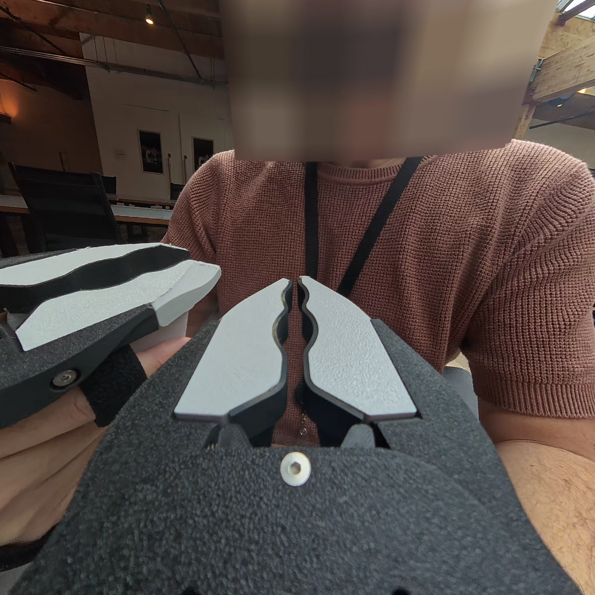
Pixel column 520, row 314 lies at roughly 23cm from the camera.
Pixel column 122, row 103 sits 497cm from the camera.
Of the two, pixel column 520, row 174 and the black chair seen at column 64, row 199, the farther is the black chair seen at column 64, row 199.
